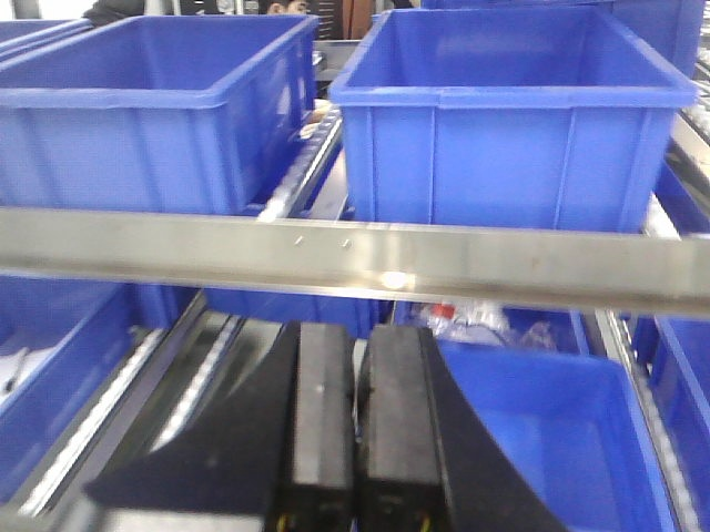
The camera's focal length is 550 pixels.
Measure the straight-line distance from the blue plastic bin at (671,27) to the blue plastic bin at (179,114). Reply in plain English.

Between the blue plastic bin at (671,27) and the blue plastic bin at (179,114), the distance is 31.0 inches.

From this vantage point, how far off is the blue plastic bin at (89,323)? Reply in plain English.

The depth of the blue plastic bin at (89,323) is 38.3 inches.

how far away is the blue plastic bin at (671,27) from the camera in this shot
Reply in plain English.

The distance from the camera to the blue plastic bin at (671,27) is 34.9 inches.

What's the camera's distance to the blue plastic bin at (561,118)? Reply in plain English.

The depth of the blue plastic bin at (561,118) is 21.4 inches.

